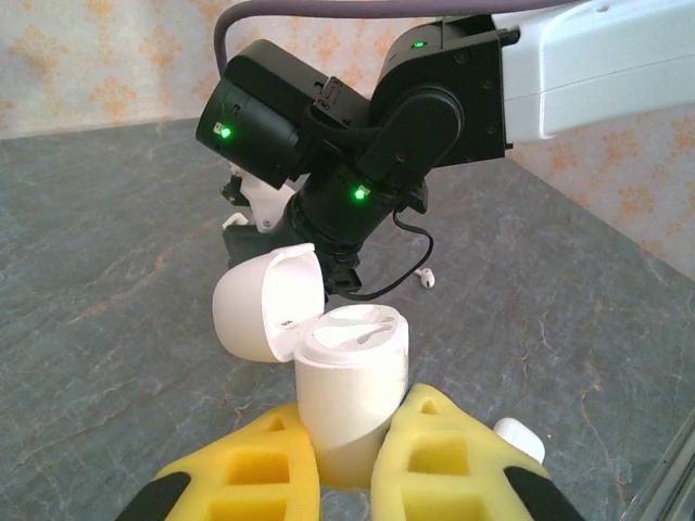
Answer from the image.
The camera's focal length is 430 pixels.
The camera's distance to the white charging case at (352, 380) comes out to 0.072 m.
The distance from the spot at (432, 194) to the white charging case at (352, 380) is 0.599 m.
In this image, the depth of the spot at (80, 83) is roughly 0.548 m.
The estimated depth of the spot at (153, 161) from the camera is 0.555 m.
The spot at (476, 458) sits 0.062 m from the camera.
